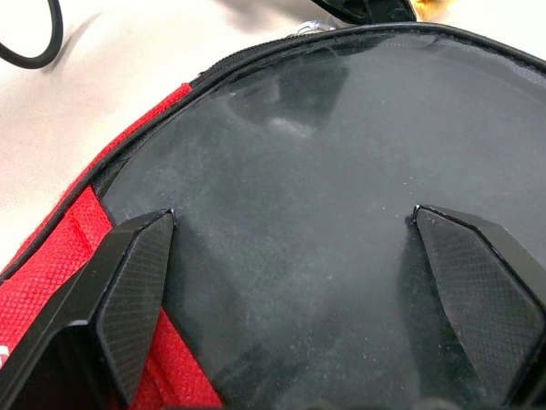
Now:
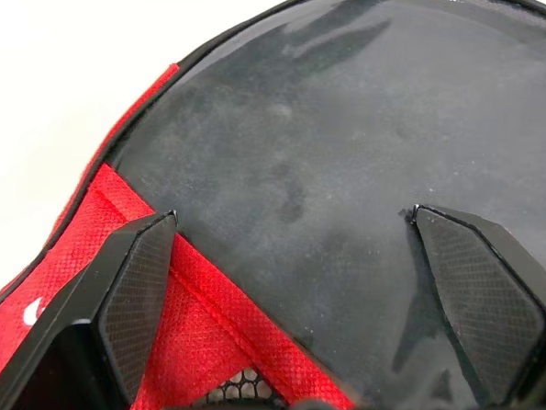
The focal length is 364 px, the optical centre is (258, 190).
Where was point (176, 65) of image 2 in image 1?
[188, 86]
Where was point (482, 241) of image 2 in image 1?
on the gripper
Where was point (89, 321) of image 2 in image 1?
on the gripper
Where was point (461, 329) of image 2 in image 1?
on the gripper
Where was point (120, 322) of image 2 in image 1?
on the gripper
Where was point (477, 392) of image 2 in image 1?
on the gripper
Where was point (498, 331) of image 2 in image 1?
on the gripper
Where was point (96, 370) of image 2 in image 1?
on the gripper
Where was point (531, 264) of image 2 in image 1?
on the gripper
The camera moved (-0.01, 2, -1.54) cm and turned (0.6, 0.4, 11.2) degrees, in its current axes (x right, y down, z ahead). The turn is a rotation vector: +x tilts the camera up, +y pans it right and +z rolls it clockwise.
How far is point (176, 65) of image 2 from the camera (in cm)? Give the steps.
In image 1: (188, 86)
Lens distortion: small
Corrected for the turn = (188, 86) rotated by (-0.6, -0.4, -11.2) degrees = (167, 106)
Disparity in y = 106 - 65 = 41 px
Pixels from centre = 106 - 190 = -84 px
Depth = (focal length · move down - pixels from centre · move ahead) / disparity = (364 · 2 - (-84) · (-1.54)) / 41 = (728 - 129.36) / 41 = 598.64 / 41 = 14.6 cm
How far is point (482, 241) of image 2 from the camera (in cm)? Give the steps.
In image 1: it moves with the camera, so can't triangulate
Estimated depth ≈ 7.4 cm
